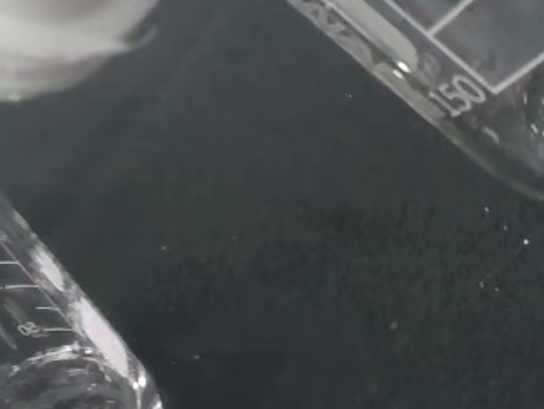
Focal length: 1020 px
Find out if the surface at (399,251) is farther than 20 cm from the camera
Answer yes or no.
yes
What depth would a depth sensor at the camera report for the surface at (543,267) in cm? Number only.
23.2
In the actual world, the surface at (399,251) is how far from the surface at (371,159) in cm? Number only.
4.0
Range to the surface at (364,174) in cm? Number only.
28.3
